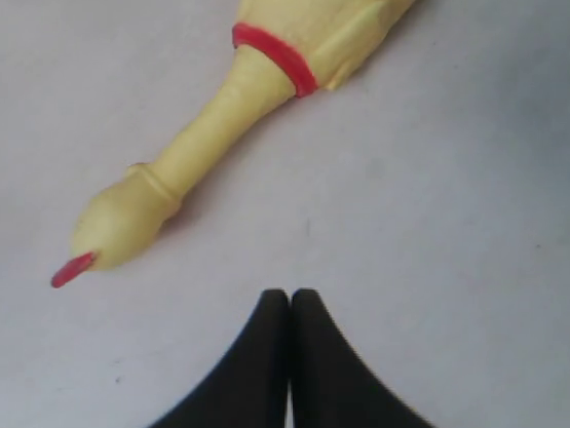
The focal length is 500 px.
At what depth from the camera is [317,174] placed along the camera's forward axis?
0.299 m

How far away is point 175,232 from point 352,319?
0.377ft

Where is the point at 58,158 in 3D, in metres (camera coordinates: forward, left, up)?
(0.308, 0.138, 0.034)

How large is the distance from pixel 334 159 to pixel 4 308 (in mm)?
211

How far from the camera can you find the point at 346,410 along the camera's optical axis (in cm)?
7.1

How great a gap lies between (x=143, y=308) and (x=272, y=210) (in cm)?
9.3

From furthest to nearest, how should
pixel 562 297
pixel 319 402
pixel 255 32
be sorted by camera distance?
pixel 562 297, pixel 255 32, pixel 319 402

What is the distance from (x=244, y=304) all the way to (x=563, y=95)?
222 mm

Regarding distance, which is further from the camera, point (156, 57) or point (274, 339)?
point (156, 57)

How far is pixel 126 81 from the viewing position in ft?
1.019

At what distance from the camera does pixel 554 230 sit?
0.949 ft

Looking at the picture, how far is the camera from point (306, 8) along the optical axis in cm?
24.7

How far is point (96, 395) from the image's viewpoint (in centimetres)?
29.3

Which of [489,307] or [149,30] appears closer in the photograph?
[489,307]

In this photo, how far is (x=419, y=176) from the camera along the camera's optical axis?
296mm

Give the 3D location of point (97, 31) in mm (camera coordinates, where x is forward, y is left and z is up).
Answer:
(315, 118, 115)

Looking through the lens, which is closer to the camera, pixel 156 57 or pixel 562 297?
pixel 562 297

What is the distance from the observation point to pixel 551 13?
0.986 feet

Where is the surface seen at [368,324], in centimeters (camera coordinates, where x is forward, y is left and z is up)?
(28.9, -4.7, -6.2)

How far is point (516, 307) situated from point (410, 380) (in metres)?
0.072

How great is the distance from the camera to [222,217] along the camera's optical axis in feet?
0.982

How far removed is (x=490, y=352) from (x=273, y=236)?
0.136m

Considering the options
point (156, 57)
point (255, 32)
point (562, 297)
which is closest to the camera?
point (255, 32)
